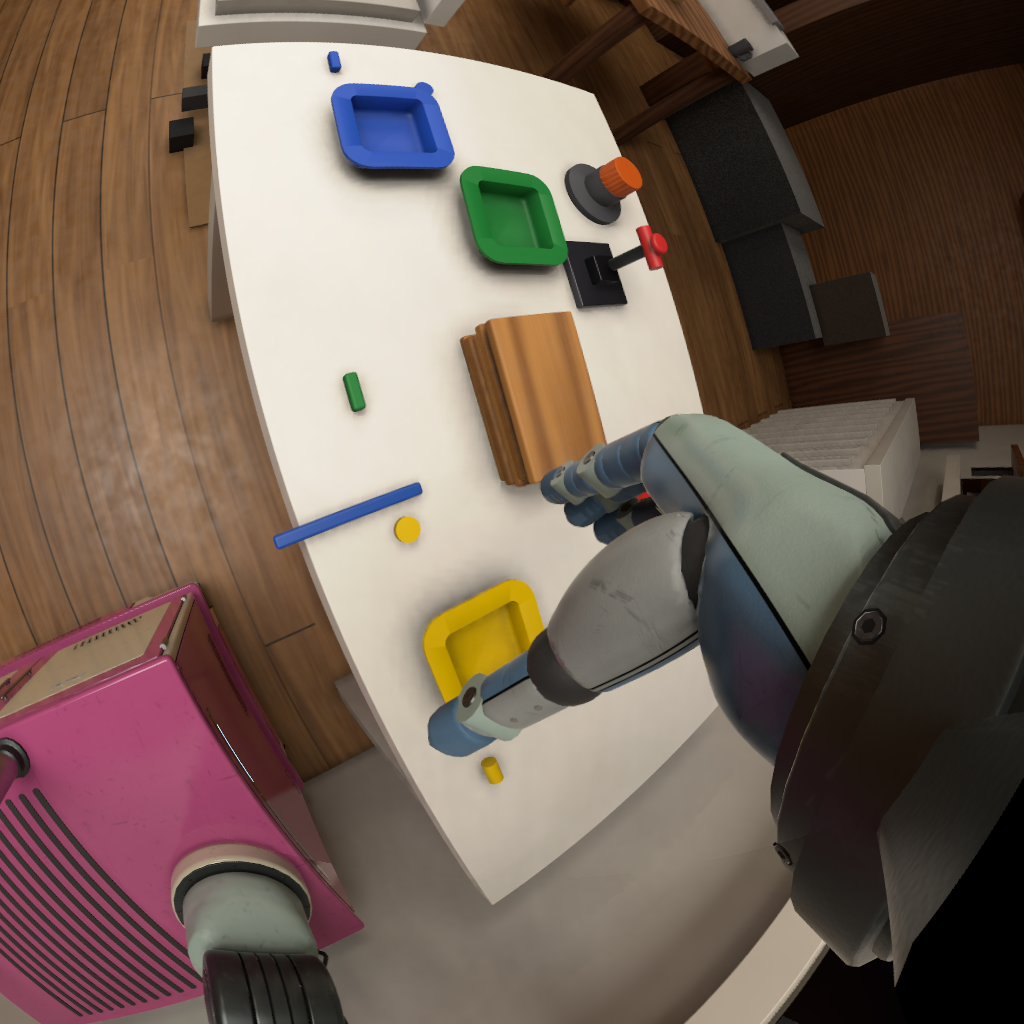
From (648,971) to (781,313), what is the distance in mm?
2711

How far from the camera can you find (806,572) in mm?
52

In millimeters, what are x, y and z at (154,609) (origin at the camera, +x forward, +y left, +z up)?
(653, 637, -174)

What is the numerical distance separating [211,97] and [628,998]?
118.3 centimetres

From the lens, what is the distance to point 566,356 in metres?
0.42

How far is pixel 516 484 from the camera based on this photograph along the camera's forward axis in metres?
0.45

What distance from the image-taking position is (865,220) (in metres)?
2.15

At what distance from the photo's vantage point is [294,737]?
101.6 centimetres

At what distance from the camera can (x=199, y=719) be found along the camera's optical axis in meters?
0.40

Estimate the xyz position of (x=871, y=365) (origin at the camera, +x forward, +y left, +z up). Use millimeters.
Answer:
(2097, -2118, 863)

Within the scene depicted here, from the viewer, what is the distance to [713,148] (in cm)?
186.3

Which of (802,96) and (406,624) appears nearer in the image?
(406,624)

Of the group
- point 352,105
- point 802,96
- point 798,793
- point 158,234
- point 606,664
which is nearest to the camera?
point 798,793

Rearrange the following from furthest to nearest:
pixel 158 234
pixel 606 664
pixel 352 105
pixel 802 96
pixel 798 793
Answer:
pixel 802 96
pixel 158 234
pixel 352 105
pixel 606 664
pixel 798 793

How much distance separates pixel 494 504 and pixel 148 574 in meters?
0.89

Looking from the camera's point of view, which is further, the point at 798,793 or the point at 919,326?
the point at 919,326

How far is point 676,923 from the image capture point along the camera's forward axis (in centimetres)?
47.1

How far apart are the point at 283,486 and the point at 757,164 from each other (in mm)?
2694

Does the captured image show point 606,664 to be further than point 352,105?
No

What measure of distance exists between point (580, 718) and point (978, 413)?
3.54 metres

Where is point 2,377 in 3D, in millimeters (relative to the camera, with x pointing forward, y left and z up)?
(579, 1172, 310)

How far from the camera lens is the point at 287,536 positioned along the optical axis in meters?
0.35

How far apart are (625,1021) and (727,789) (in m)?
0.47
